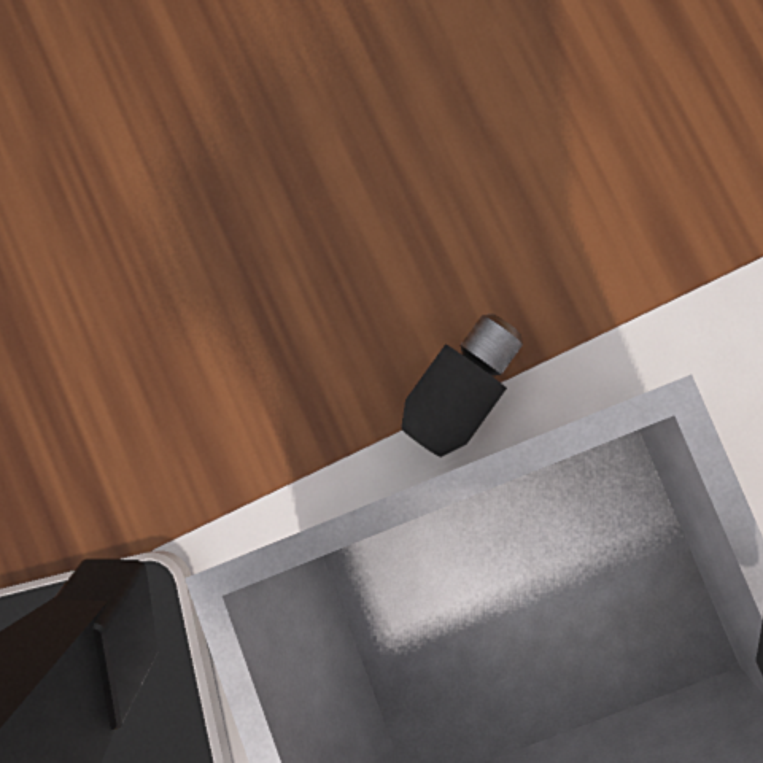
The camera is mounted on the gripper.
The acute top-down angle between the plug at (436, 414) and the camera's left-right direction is 54°.
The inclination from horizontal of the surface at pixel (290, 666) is 90°.
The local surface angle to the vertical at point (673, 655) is 90°.
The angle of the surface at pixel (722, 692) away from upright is 0°.
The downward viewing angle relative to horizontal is 78°.
